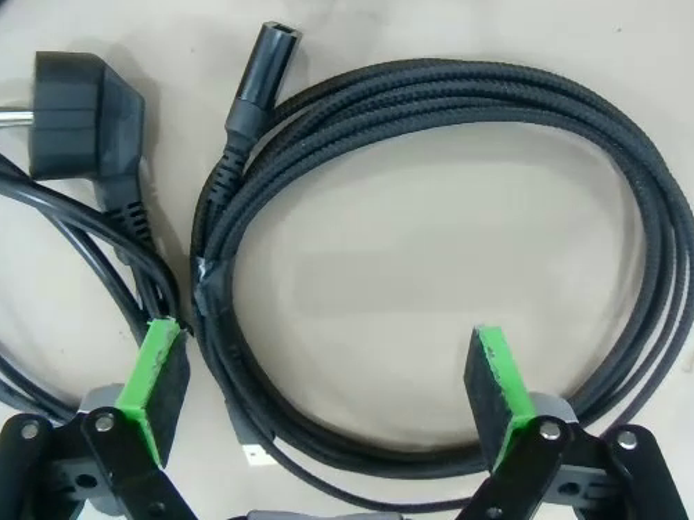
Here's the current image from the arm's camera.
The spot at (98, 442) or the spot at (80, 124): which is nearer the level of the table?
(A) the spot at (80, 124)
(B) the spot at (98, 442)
(A)
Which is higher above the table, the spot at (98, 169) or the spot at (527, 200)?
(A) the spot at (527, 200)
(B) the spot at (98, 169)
(B)
